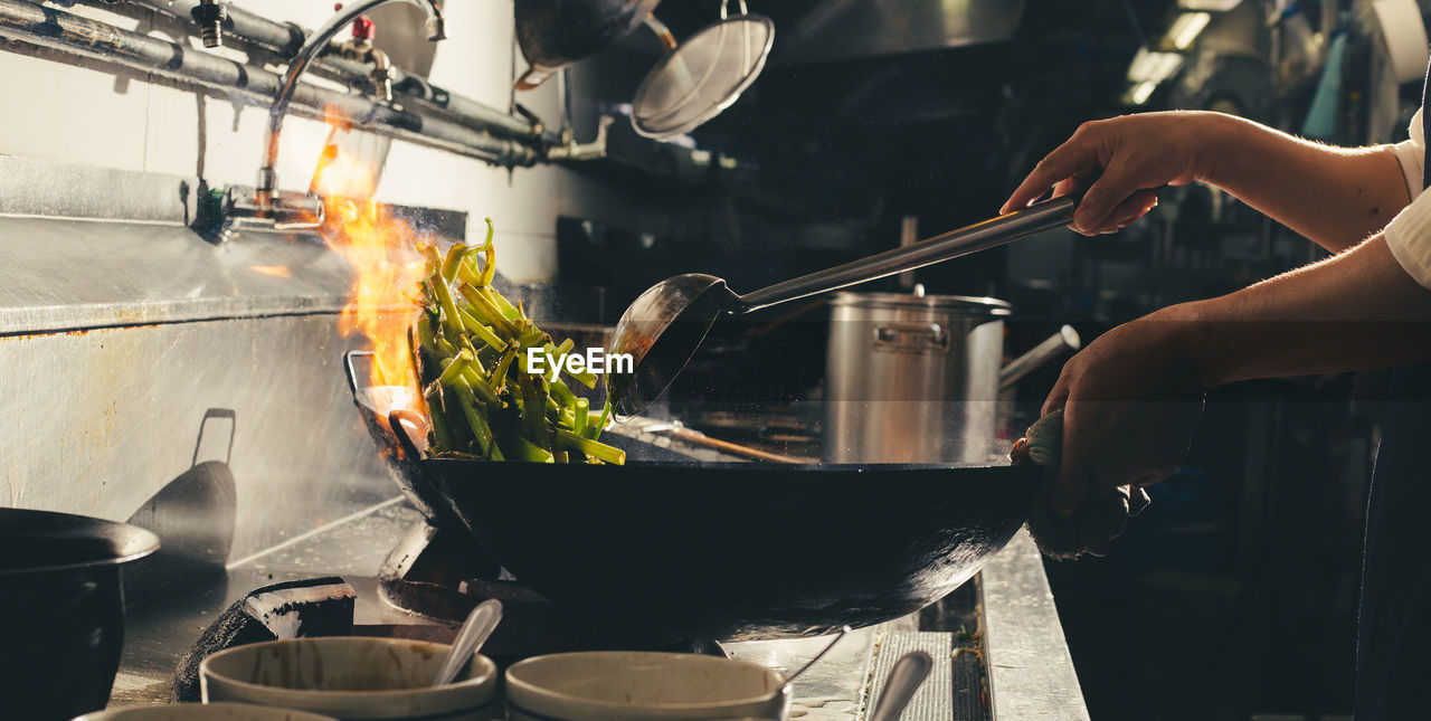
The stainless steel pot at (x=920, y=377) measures 23.1 centimeters across.
